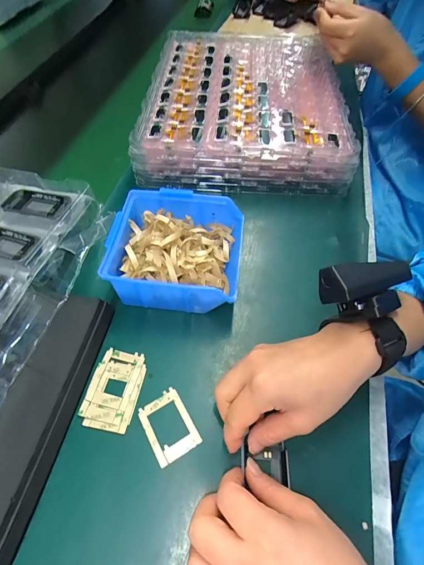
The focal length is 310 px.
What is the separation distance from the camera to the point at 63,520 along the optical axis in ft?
0.787

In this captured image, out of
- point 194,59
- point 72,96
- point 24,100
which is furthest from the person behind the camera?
point 72,96

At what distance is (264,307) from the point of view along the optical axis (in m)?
0.343

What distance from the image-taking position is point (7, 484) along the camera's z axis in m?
0.227

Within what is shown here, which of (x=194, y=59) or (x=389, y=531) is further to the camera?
(x=194, y=59)

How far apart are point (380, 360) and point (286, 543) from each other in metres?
0.136

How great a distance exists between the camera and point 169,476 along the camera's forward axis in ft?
0.851

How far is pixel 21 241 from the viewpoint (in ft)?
1.057

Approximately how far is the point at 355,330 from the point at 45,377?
0.871ft

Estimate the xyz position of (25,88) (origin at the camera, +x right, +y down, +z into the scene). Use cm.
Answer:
(-35.1, -36.6, 58.3)

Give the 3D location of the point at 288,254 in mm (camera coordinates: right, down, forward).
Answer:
(96, -35, 388)

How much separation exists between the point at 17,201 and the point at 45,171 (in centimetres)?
54.9

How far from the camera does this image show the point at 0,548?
21.2 centimetres

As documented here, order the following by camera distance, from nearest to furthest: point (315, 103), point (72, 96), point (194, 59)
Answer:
1. point (315, 103)
2. point (194, 59)
3. point (72, 96)

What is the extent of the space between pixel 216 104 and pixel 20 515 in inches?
20.29

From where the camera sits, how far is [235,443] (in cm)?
24.7

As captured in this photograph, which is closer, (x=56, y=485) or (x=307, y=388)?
(x=307, y=388)

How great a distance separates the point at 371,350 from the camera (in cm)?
23.3

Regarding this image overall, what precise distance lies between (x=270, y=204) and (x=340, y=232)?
10.6cm

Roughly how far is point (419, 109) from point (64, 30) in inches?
40.33

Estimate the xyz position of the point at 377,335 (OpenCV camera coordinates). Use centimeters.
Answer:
(12.6, 4.0, 23.6)

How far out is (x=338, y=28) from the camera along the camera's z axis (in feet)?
1.434

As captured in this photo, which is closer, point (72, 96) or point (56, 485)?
point (56, 485)
